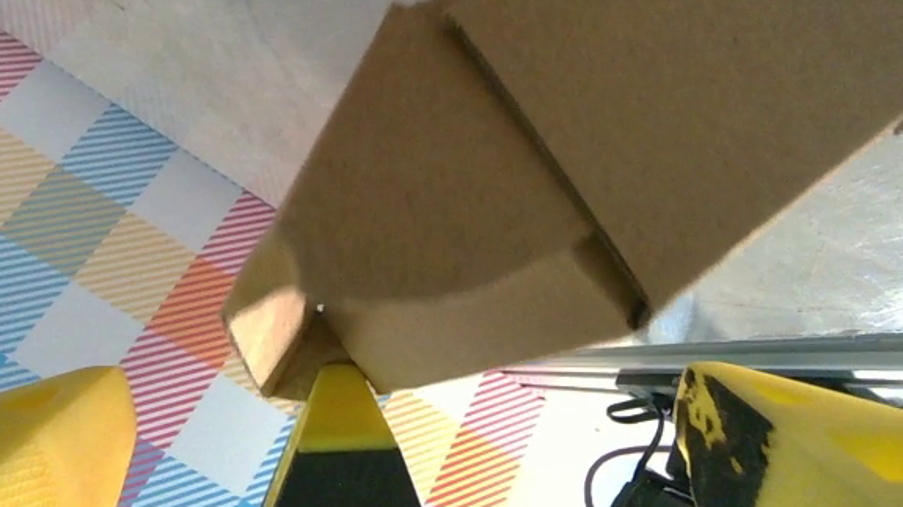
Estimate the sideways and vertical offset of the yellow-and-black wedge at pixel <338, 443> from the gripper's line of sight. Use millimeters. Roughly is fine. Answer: left 21 mm; down 106 mm
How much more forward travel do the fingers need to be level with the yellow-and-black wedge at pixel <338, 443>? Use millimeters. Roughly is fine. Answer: 78 mm
